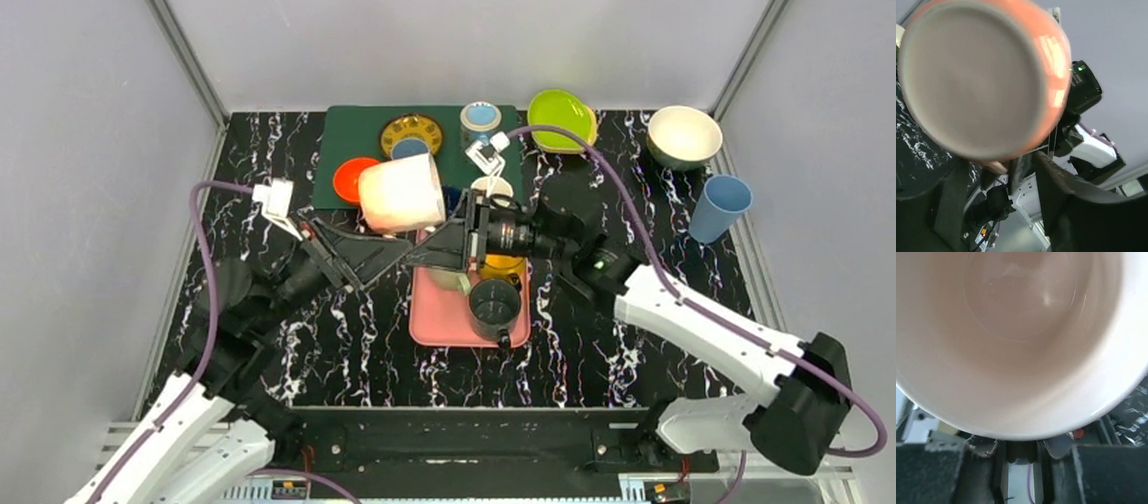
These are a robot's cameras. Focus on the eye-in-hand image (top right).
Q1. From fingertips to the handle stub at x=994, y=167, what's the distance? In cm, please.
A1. 1.1 cm

